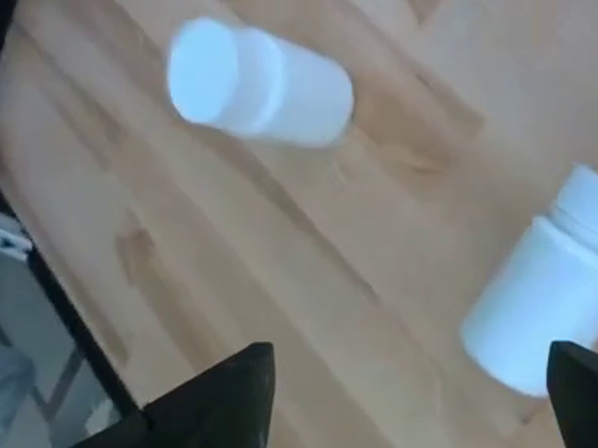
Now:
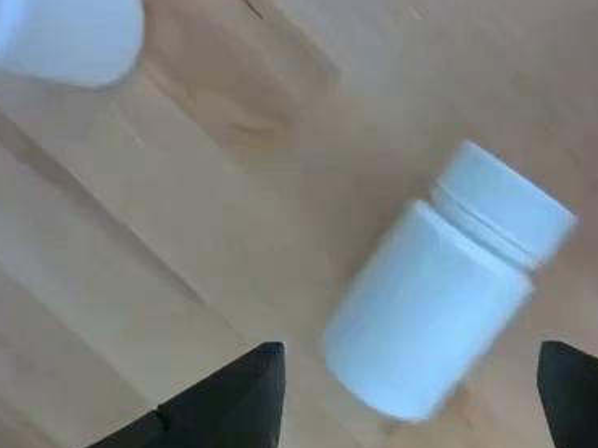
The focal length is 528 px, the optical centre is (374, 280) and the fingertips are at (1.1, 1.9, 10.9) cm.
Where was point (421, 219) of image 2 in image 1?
[540, 230]
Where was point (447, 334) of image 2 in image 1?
[558, 320]
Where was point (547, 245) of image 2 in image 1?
out of view
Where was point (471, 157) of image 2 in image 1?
[578, 176]
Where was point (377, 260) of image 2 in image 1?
[506, 263]
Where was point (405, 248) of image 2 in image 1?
[528, 254]
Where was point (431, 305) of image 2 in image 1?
[544, 295]
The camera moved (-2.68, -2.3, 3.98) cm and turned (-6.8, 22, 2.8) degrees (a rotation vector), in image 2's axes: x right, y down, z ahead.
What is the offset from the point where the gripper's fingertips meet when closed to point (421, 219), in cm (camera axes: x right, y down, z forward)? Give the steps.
Match in image 1: (540, 230)
Lens distortion: small
Without the rotation = (540, 230) rotated by (6.8, -22, -2.8) degrees = (329, 166)
Shift in x = 329 - 421 = -92 px
Pixels from centre = 329 - 374 = -45 px
Depth = (focal length · move right - pixels from centre · move ahead) / shift = (528 · (-2.68) - (-45) · 3.98) / (-92) = (-1415.04 - (-179.1)) / (-92) = -1235.94 / (-92) = 13.4 cm
Right of the camera = (x - centre x) · depth / focal length = (421 - 374) · 13.4 / 528 = 1.2 cm
Down from the camera = (y - centre y) · depth / focal length = (219 - 280) · 13.4 / 528 = -1.5 cm
Offset = (right, down, depth) - fingertips = (1.2, -1.5, 13.4) - (1.1, 1.9, 10.9) = (0.1, -3.4, 2.5) cm
Between the fingers? no
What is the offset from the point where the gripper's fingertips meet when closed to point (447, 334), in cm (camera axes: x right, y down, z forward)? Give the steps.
Match in image 1: (558, 320)
Lens distortion: small
Without the rotation = (558, 320) rotated by (6.8, -22, -2.8) degrees = (348, 252)
Shift in x = 348 - 447 = -99 px
Pixels from centre = 348 - 374 = -26 px
Depth = (focal length · move right - pixels from centre · move ahead) / shift = (528 · (-2.68) - (-26) · 3.98) / (-99) = (-1415.04 - (-103.48)) / (-99) = -1311.56 / (-99) = 13.2 cm
Right of the camera = (x - centre x) · depth / focal length = (447 - 374) · 13.2 / 528 = 1.8 cm
Down from the camera = (y - centre y) · depth / focal length = (334 - 280) · 13.2 / 528 = 1.3 cm
Offset = (right, down, depth) - fingertips = (1.8, 1.3, 13.2) - (1.1, 1.9, 10.9) = (0.7, -0.6, 2.3) cm
Between the fingers? no
